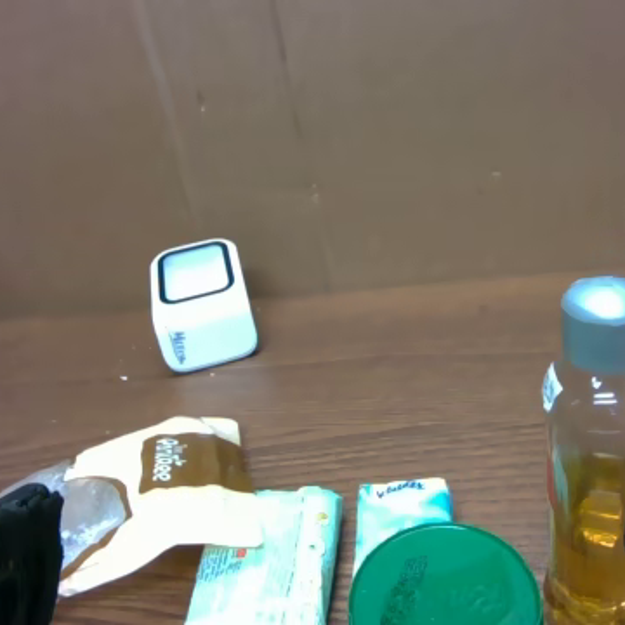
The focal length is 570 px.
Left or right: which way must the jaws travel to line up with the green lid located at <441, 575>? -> Right.
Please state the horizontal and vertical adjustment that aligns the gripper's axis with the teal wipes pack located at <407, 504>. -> 25 mm right, 150 mm down.
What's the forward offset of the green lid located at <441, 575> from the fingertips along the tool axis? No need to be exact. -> 68 mm.
